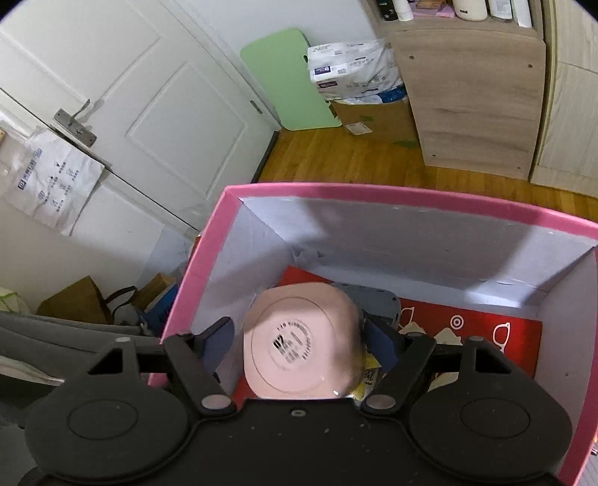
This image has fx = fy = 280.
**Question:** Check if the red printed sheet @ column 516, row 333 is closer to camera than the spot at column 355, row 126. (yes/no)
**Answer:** yes

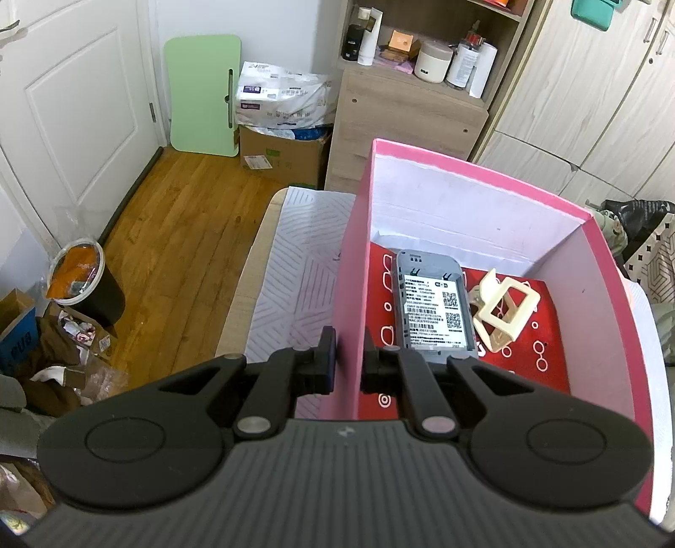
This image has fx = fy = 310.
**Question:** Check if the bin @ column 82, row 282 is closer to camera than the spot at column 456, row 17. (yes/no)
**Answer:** yes

